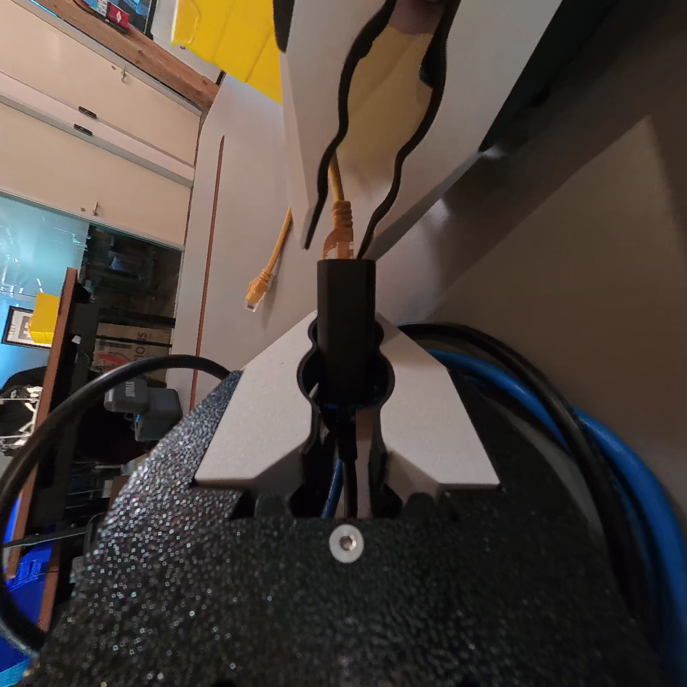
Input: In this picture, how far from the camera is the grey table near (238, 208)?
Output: The depth is 0.368 m.
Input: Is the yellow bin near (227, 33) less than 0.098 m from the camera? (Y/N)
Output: N
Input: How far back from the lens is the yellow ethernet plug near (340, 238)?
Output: 0.123 m or so.
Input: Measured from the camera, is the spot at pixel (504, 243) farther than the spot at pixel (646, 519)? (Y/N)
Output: Y
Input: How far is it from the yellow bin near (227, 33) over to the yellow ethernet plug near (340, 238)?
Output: Roughly 0.208 m in a straight line.
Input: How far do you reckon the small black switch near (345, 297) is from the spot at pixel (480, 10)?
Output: Just about 0.086 m.
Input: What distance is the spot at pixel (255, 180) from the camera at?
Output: Roughly 0.336 m.
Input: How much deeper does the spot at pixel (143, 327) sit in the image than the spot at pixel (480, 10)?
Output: The gap is 3.363 m.
